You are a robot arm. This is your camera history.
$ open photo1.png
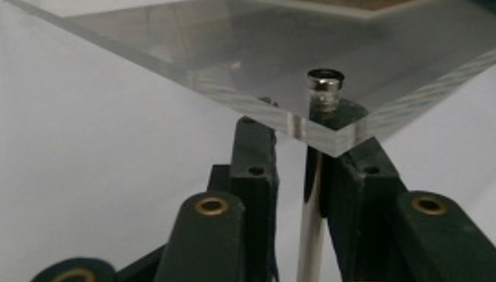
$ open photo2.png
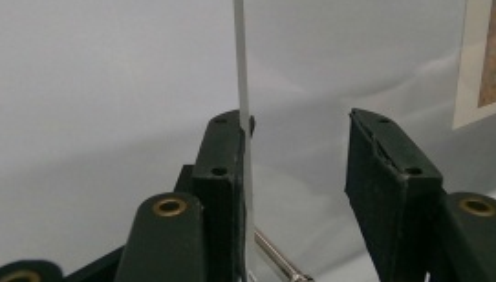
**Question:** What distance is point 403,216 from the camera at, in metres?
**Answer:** 0.078

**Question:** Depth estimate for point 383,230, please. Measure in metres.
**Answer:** 0.085

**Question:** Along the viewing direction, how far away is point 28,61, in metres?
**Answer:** 0.184

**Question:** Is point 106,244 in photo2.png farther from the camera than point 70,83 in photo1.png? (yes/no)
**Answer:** no

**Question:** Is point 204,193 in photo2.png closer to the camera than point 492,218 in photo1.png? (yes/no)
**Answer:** yes

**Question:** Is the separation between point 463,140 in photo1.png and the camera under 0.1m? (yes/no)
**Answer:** no

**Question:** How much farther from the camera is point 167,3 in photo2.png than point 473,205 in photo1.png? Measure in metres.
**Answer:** 0.052

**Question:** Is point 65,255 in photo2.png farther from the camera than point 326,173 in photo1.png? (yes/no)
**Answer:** yes

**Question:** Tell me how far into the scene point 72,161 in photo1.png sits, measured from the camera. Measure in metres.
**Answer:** 0.156

